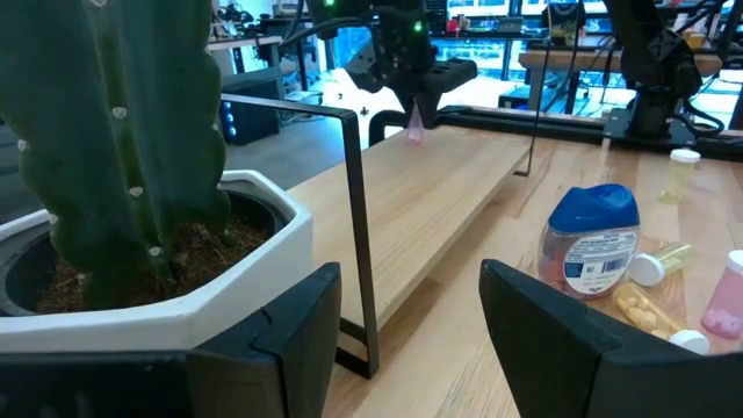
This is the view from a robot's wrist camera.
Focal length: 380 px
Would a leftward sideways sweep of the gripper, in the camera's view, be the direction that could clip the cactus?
yes

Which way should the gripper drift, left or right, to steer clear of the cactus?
right

